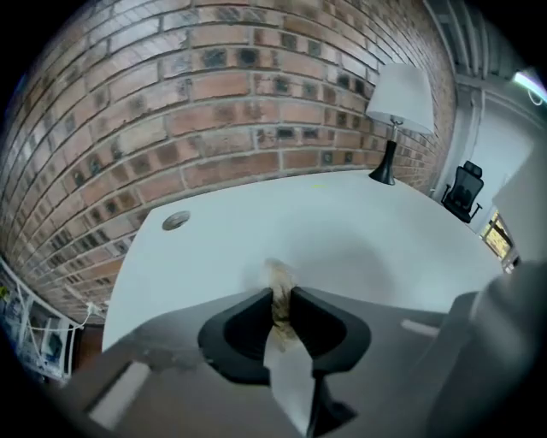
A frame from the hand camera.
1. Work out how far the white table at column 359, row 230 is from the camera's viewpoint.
~7.0 in
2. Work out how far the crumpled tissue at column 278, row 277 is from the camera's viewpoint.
~4.3 in
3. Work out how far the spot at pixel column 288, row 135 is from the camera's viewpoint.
~11.1 in
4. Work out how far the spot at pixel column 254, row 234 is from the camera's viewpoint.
~6.9 in
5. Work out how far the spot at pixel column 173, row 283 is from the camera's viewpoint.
~4.5 in
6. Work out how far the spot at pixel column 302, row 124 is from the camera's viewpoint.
~10.8 in
